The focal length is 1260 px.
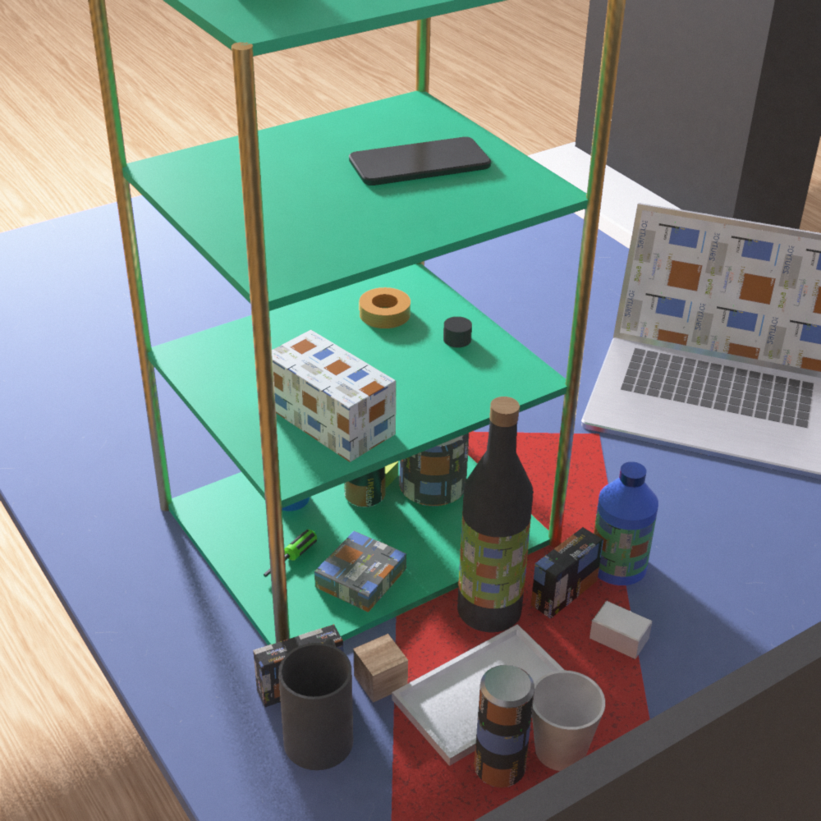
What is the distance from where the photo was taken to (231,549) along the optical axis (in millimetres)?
1539

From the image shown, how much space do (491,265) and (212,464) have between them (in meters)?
0.661

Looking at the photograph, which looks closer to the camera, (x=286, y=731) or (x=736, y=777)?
(x=736, y=777)

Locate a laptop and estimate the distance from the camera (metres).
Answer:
[717, 341], 1.873 metres

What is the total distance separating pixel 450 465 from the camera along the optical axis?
1564mm

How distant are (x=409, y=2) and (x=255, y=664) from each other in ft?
2.298

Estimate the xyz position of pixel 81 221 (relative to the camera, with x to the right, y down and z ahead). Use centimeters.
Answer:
(-57.6, -33.2, 220.4)

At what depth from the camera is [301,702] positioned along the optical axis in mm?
1236

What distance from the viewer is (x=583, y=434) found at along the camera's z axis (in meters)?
1.746

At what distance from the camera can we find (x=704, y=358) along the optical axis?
187.8cm

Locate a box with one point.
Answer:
[333, 395]

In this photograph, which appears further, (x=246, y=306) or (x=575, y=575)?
(x=246, y=306)

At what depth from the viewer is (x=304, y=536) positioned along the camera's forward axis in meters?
1.532

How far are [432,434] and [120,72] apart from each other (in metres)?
3.617

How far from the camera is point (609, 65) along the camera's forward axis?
118.6cm

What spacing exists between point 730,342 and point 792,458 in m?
0.243

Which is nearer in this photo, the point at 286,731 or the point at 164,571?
the point at 286,731

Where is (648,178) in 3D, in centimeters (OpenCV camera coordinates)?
(60.8, -59.3, 321.5)

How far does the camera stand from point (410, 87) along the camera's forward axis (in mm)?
4498
